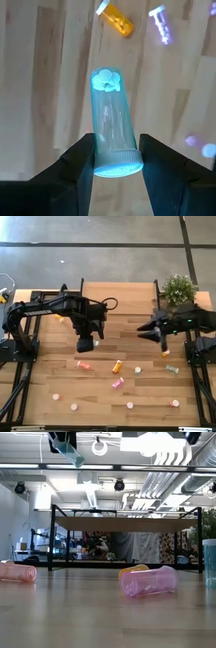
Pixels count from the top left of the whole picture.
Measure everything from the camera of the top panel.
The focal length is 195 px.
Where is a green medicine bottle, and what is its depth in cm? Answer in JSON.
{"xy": [112, 133], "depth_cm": 10.0}
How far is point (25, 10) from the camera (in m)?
0.290
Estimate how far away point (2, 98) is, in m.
0.308
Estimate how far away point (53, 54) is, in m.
0.313
